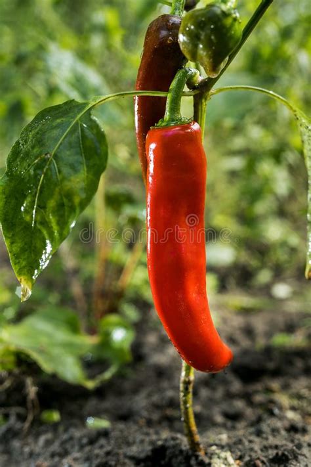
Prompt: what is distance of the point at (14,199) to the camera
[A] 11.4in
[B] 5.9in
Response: A

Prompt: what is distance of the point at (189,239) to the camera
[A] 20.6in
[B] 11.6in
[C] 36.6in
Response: B

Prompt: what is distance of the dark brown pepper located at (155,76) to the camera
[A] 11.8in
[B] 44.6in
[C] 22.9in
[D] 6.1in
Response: A

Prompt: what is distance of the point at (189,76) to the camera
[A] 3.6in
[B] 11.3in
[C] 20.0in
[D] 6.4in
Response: B

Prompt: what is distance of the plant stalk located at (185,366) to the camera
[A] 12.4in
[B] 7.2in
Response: A

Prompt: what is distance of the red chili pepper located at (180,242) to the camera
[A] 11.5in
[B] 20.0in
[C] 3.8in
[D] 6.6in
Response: A

